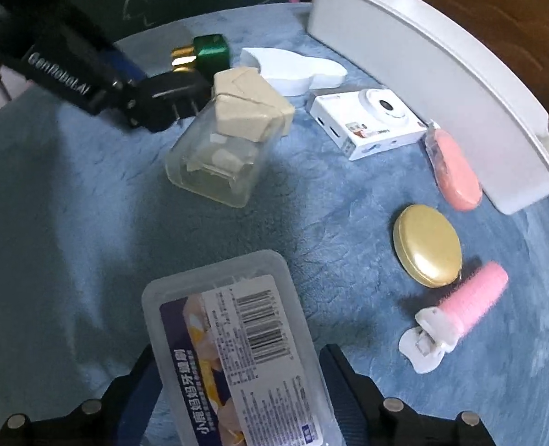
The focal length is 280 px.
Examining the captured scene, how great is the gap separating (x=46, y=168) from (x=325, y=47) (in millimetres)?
285

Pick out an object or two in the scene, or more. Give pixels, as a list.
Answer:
- clear plastic box (239, 373)

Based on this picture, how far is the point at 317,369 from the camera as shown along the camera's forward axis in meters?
0.09

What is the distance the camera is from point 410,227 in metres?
0.16

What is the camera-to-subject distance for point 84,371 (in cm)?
9.8

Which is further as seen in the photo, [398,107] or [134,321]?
[398,107]

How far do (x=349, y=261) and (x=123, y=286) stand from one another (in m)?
0.12

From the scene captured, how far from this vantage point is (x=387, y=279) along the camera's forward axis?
15.0 cm

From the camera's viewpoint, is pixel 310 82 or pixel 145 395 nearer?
pixel 145 395

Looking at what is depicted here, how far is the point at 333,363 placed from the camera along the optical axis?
93 mm

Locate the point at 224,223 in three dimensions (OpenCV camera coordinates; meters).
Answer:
(-0.026, 0.000, 0.146)

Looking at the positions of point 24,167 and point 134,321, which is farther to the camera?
point 24,167

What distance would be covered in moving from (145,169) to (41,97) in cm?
16.6

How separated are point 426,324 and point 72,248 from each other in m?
0.19

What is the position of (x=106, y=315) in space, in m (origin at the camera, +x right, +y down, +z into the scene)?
(-0.080, 0.042, 0.113)

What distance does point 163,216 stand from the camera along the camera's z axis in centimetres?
14.2

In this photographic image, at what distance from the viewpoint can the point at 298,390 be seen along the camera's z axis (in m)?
0.09

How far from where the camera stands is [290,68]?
0.659 feet
